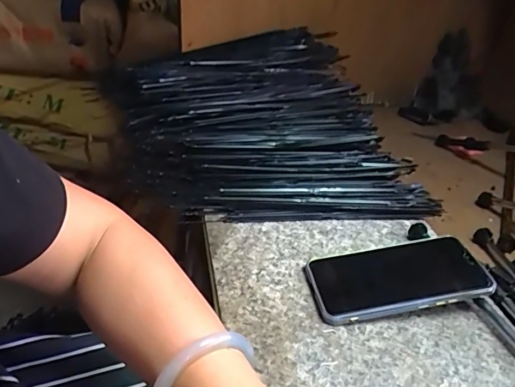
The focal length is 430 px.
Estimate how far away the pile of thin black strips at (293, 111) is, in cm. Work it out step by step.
Edges: (102, 83), (442, 210)
Physical size across the view ≈ 49.9 cm
Size in the image = √((442 − 102)² + (210 − 83)²) = 363 px
Distance = focal length × physical size / size in the image = 430 × 49.9 / 363 = 59.1 cm
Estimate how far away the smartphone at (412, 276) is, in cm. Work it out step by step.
Edges: (315, 299), (485, 267)
Physical size across the view ≈ 16.1 cm
Size in the image = √((485 − 315)² + (299 − 267)²) = 173 px
Distance = focal length × physical size / size in the image = 430 × 16.1 / 173 = 40.0 cm
